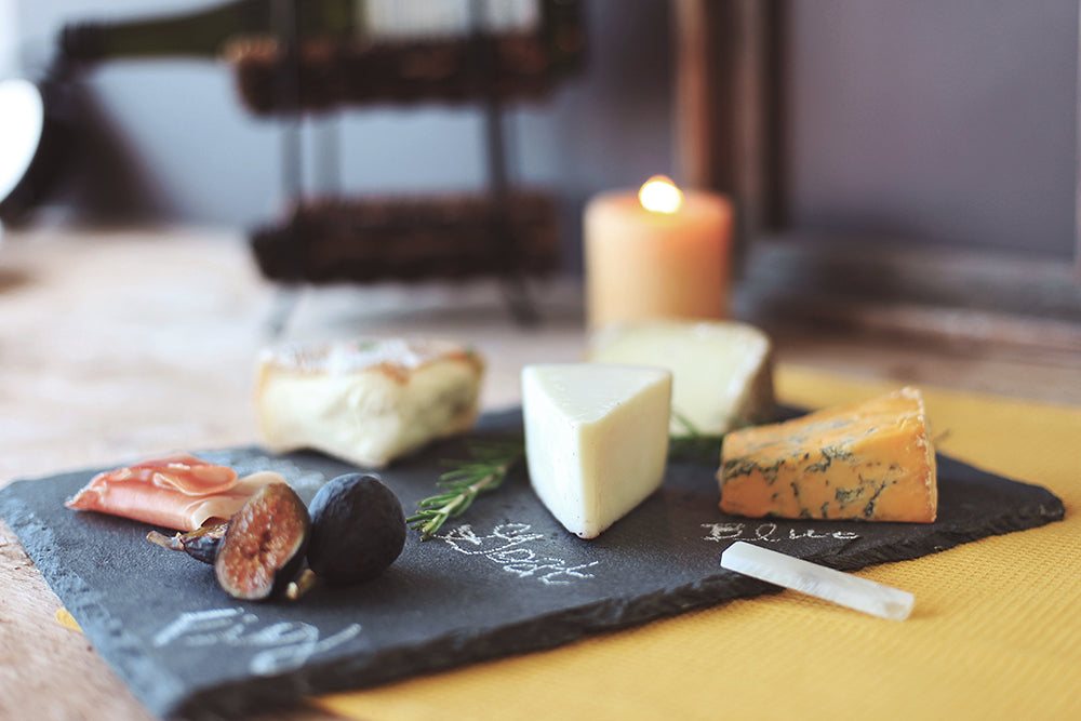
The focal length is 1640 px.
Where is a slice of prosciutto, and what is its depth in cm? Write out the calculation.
Location: (171, 492)
Edges: (65, 505), (283, 481)
Span in the image = √((283 − 65)² + (505 − 481)²) = 219 px
True span ≈ 8.2 cm
Depth = focal length × true span ÷ span in the image = 1640 × 8.2 ÷ 219 = 61.4 cm
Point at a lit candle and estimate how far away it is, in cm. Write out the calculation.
Location: (656, 254)
Edges: (586, 276), (731, 231)
Span in the image = √((731 − 586)² + (276 − 231)²) = 152 px
True span ≈ 8.1 cm
Depth = focal length × true span ÷ span in the image = 1640 × 8.1 ÷ 152 = 87.4 cm
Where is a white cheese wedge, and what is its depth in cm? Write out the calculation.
Location: (366, 397)
Edges: (256, 405), (479, 388)
Span in the image = √((479 − 256)² + (405 − 388)²) = 224 px
True span ≈ 9.5 cm
Depth = focal length × true span ÷ span in the image = 1640 × 9.5 ÷ 224 = 69.6 cm
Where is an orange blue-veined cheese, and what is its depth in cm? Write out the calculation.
Location: (836, 464)
Edges: (717, 477), (933, 455)
Span in the image = √((933 − 717)² + (477 − 455)²) = 217 px
True span ≈ 8.1 cm
Depth = focal length × true span ÷ span in the image = 1640 × 8.1 ÷ 217 = 61.2 cm
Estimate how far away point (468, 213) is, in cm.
98.5
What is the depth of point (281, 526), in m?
0.55
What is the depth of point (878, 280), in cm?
94.7
